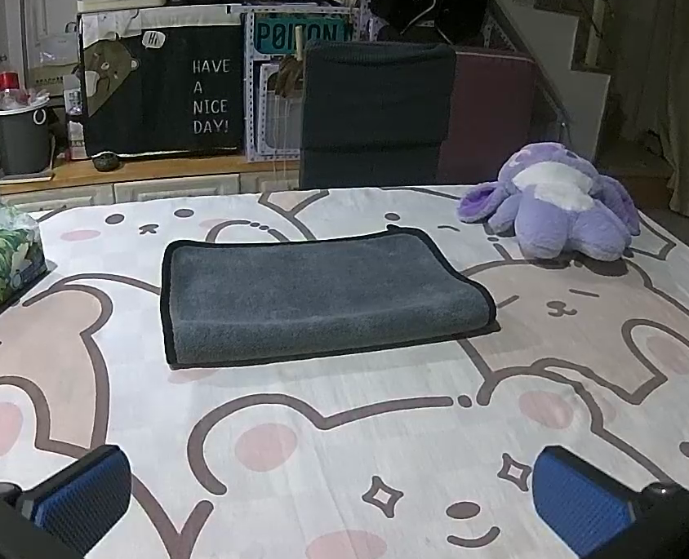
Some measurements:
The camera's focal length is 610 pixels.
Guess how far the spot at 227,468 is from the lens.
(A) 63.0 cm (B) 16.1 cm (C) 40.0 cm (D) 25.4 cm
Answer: C
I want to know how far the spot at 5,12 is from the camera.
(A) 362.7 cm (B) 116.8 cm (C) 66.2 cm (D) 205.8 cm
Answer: D
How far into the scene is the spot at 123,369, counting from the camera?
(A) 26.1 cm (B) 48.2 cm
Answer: B
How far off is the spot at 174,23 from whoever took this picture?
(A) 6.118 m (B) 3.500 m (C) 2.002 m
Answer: C
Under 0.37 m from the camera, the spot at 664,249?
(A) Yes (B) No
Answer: B
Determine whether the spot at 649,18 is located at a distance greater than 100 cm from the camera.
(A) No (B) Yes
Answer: B
